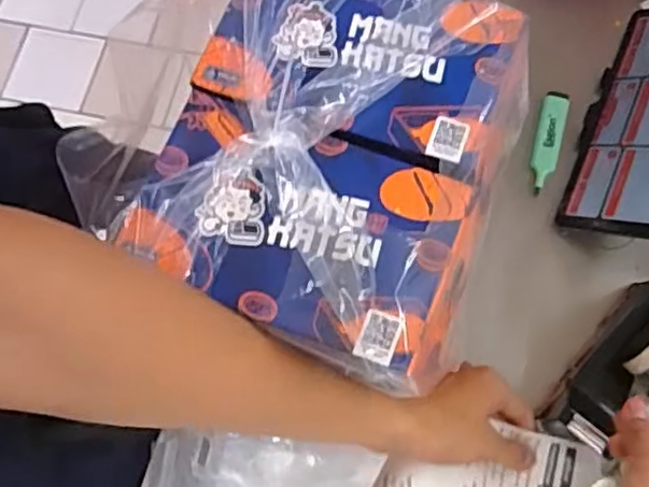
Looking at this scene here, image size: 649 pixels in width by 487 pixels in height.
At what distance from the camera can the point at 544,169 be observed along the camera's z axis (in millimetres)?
647

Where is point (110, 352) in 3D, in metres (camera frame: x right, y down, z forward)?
(-0.090, 0.046, 0.313)

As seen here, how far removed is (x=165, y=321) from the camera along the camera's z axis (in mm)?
318

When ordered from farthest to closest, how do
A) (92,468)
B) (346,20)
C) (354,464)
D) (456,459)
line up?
(354,464) > (92,468) > (456,459) > (346,20)

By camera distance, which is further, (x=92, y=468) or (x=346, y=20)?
(x=92, y=468)

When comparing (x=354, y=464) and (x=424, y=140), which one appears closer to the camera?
(x=424, y=140)

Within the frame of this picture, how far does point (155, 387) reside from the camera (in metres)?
0.339

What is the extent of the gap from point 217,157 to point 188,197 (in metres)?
0.027

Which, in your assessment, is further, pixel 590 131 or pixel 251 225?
pixel 590 131

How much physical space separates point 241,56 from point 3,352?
8.16 inches

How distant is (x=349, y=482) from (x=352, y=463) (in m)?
0.015

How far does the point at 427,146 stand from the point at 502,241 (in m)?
0.326

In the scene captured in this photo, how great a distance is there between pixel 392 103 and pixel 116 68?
5.326ft

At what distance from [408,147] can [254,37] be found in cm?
11.5

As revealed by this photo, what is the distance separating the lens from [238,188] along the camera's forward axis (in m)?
0.390

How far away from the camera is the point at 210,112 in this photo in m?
0.408

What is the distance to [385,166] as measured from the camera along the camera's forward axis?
0.385 meters

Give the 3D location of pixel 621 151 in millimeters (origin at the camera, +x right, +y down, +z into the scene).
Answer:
(277, -86, 612)

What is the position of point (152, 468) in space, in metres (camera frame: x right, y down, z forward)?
(-0.141, 0.187, 0.615)

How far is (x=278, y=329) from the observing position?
1.233 ft

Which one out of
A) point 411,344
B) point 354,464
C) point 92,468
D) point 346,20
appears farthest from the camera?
point 354,464

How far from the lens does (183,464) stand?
0.601 meters

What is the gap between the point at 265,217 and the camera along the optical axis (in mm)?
382
